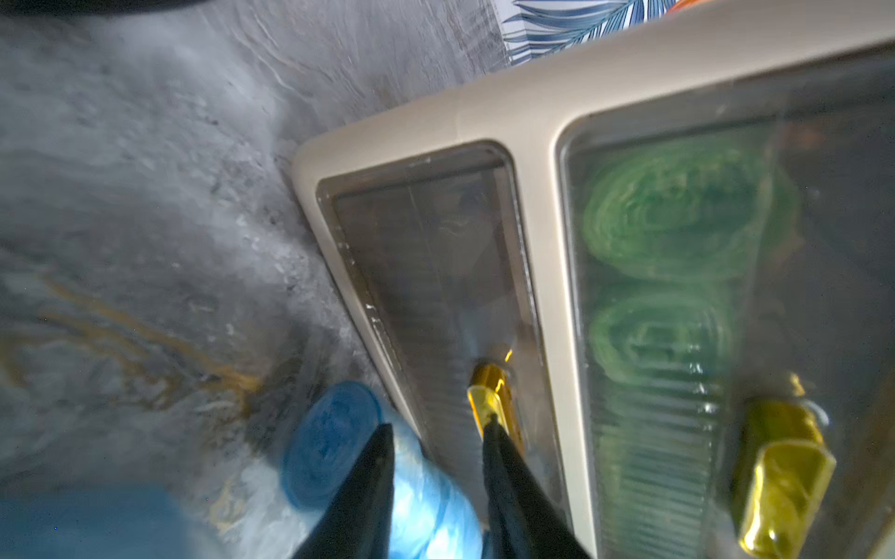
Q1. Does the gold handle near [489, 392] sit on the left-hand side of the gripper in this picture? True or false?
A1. False

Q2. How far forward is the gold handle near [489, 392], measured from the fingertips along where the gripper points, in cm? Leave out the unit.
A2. 0.9

